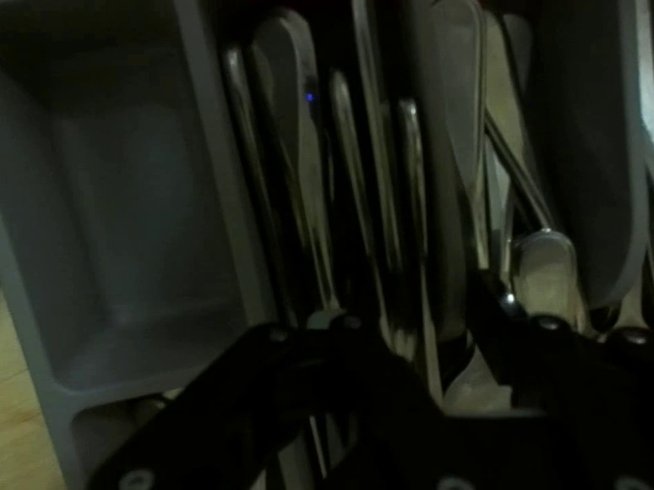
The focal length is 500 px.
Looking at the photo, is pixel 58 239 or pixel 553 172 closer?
pixel 58 239

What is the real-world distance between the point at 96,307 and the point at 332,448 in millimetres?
97

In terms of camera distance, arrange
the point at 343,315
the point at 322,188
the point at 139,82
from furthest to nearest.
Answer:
the point at 139,82 > the point at 322,188 > the point at 343,315

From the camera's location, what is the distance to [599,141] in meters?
0.168

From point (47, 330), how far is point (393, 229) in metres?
0.109

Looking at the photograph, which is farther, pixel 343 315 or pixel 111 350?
pixel 111 350

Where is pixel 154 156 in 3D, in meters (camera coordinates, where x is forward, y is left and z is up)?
(0.180, 0.062, 0.032)

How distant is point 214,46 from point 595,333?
173mm

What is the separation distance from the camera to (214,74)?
5.61 inches

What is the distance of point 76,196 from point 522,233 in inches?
6.39

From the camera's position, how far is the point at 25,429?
0.194 meters

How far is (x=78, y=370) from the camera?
15.6 cm

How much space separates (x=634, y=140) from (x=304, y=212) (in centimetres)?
10.5

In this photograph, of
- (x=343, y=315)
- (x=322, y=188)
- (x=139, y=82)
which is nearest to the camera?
(x=343, y=315)

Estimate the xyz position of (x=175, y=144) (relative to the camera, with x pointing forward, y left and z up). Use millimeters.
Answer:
(180, 54, 36)

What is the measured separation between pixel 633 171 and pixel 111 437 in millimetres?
194

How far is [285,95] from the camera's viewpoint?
0.145 meters

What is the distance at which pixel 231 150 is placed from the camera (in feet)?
0.482

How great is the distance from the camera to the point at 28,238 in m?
0.150

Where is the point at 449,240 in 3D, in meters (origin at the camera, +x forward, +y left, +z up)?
(0.158, -0.039, 0.001)

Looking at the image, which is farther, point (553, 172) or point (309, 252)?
point (553, 172)

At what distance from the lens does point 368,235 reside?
15.8 cm

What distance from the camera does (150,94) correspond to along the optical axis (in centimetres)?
17.6
